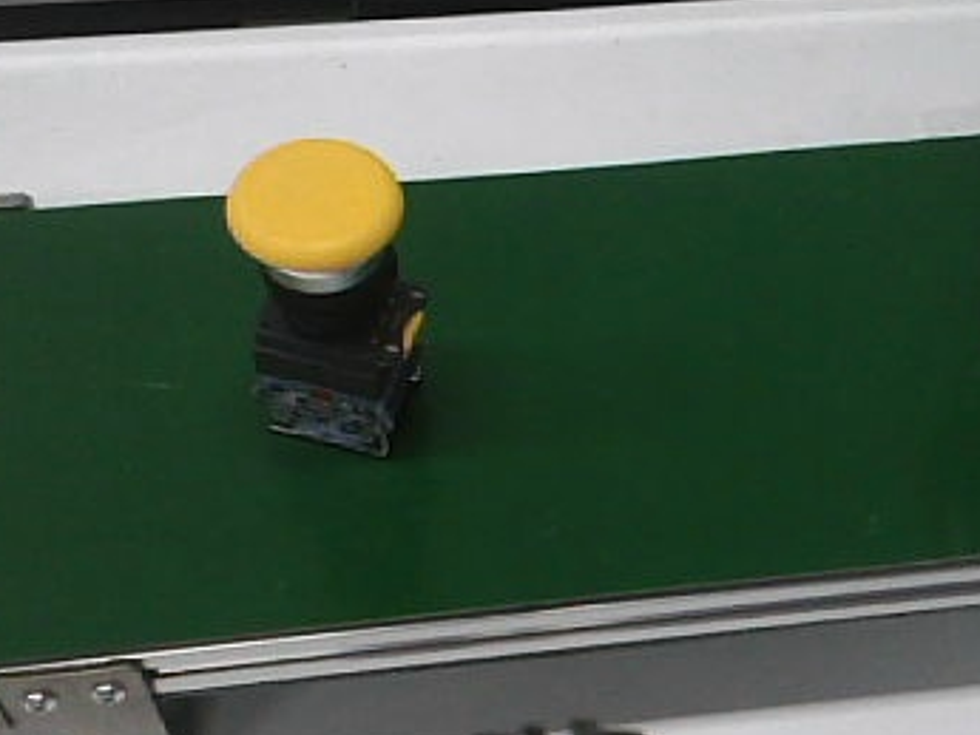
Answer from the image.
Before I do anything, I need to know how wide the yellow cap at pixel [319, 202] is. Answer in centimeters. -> 3.7 centimeters
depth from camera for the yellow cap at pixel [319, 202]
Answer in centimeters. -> 30.1 centimeters
